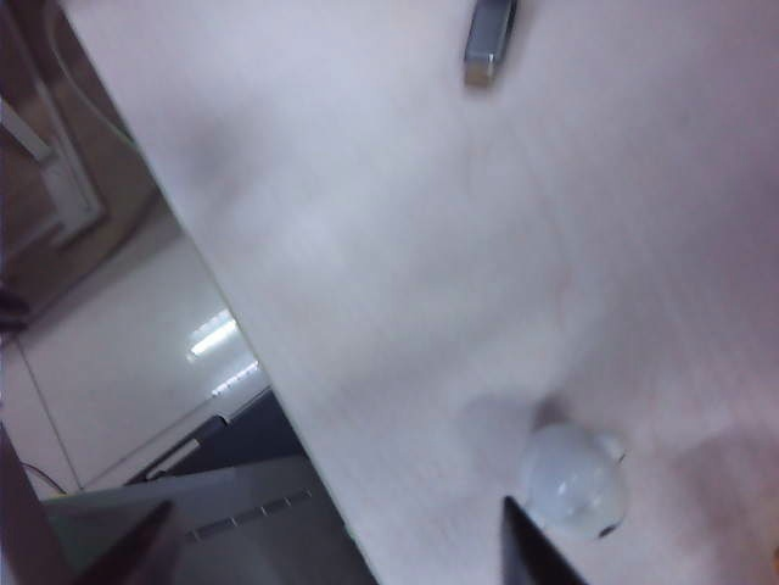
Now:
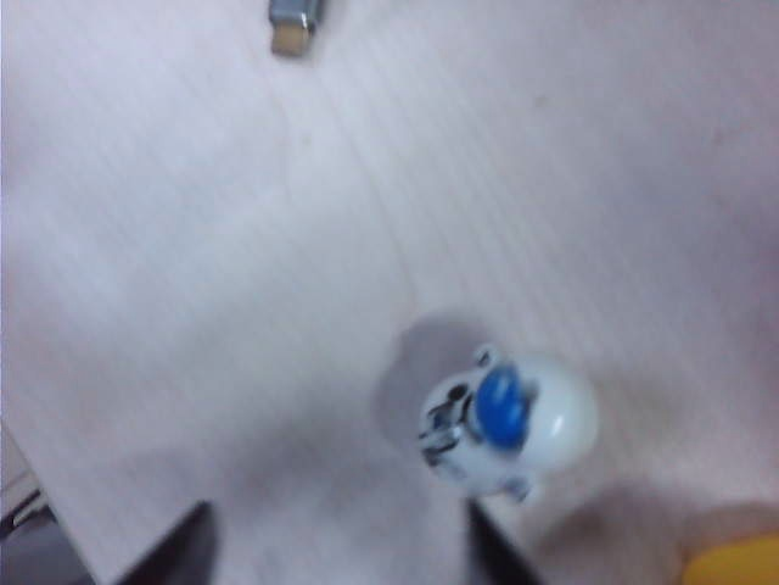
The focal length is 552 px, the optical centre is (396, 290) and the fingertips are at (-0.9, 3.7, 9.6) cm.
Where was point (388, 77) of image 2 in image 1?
[556, 102]
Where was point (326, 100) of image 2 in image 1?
[506, 120]
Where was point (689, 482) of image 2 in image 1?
out of view
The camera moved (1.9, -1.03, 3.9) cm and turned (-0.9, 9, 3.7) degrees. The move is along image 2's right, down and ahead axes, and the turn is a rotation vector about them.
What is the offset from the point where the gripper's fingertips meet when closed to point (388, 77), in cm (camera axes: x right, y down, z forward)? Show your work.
Same point in image 1: (556, 102)
Lens distortion: small
With the camera's turn undone = (556, 102) rotated by (0.9, -9, -3.7) degrees = (454, 91)
Shift in x = 454 − 388 = 66 px
Pixels from centre = 454 − 396 = 58 px
Depth = (focal length × move right − pixels from centre × move ahead) / shift = (552 × 1.9 − 58 × 3.9) / 66 = (1048.8 − 226.2) / 66 = 822.6 / 66 = 12.5 cm
Right of the camera = (x − centre x) × depth / focal length = (388 − 396) × 12.5 / 552 = -0.2 cm
Down from the camera = (y − centre y) × depth / focal length = (77 − 290) × 12.5 / 552 = -4.8 cm
From the fingertips = (right, down, depth) − fingertips = (-0.2, -4.8, 12.5) − (-0.9, 3.7, 9.6) = (0.7, -8.5, 2.9) cm
Between the fingers? no
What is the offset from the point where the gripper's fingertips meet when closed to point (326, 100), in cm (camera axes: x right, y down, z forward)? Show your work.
Same point in image 1: (506, 120)
Lens distortion: small
With the camera's turn undone = (506, 120) rotated by (0.9, -9, -3.7) degrees = (407, 110)
Shift in x = 407 − 326 = 81 px
Pixels from centre = 407 − 396 = 11 px
Depth = (focal length × move right − pixels from centre × move ahead) / shift = (552 × 1.9 − 11 × 3.9) / 81 = (1048.8 − 42.9) / 81 = 1005.9 / 81 = 12.4 cm
Right of the camera = (x − centre x) × depth / focal length = (326 − 396) × 12.4 / 552 = -1.6 cm
Down from the camera = (y − centre y) × depth / focal length = (100 − 290) × 12.4 / 552 = -4.3 cm
From the fingertips = (right, down, depth) − fingertips = (-1.6, -4.3, 12.4) − (-0.9, 3.7, 9.6) = (-0.7, -8.0, 2.8) cm
Between the fingers? no
